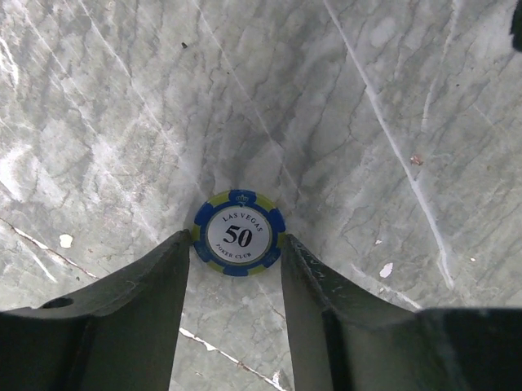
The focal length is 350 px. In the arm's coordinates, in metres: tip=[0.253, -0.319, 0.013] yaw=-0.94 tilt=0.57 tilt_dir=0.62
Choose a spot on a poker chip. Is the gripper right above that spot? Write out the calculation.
Poker chip: pixel (239, 228)
Where the gripper would land: (235, 238)
Offset right in the picture ≈ 0.001 m
Offset up in the picture ≈ 0.005 m
Picture right, in the arm's axes = (cos(yaw), sin(yaw)) = (cos(-0.94), sin(-0.94)) = (0.590, -0.808)
Picture up, in the arm's axes = (-sin(yaw), cos(yaw)) = (0.808, 0.590)
Move = offset right · picture right + offset up · picture up = 0.001 · (0.590, -0.808) + 0.005 · (0.808, 0.590) = (0.005, 0.002) m
Target = tip + move = (0.253, -0.319) + (0.005, 0.002) = (0.258, -0.317) m
Distance to move = √(0.005² + 0.002²) = 0.005 m
Lined up (within 0.02 m)? 0.005 < 0.02, so yes
